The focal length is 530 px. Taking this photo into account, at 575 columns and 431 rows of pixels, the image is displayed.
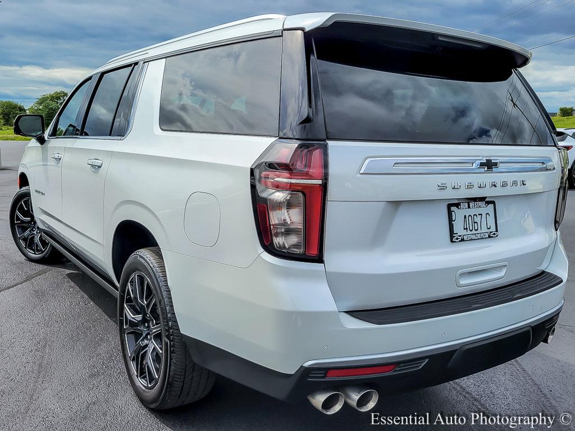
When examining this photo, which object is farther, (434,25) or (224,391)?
(224,391)

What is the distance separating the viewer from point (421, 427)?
272 centimetres

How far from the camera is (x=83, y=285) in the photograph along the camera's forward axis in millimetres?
4840

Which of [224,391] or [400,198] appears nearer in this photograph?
[400,198]

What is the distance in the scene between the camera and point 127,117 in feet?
10.4

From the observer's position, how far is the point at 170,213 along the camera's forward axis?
2.43 m

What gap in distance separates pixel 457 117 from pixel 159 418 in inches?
82.1

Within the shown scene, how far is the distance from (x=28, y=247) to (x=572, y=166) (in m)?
13.3

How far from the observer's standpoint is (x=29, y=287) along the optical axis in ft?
15.6

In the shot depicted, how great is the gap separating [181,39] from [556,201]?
2185 mm

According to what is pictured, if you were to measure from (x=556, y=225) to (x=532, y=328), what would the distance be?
25.4 inches

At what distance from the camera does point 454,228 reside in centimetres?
221

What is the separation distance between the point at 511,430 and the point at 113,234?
242 cm

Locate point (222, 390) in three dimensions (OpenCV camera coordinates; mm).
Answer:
(-373, 998, 3014)

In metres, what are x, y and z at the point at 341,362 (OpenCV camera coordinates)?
(0.20, 0.54, 1.95)

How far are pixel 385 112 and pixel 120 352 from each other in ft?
7.90

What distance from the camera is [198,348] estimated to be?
2.33 metres

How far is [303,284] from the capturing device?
6.28 ft

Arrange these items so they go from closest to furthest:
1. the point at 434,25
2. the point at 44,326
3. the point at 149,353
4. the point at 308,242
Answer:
the point at 308,242, the point at 434,25, the point at 149,353, the point at 44,326

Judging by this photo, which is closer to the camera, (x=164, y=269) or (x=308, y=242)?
(x=308, y=242)

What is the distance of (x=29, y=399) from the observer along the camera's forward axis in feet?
9.44

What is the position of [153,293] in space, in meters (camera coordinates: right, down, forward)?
(-0.67, 0.39, 2.63)

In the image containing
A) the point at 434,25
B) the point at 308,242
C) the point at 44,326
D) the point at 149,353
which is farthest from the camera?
the point at 44,326
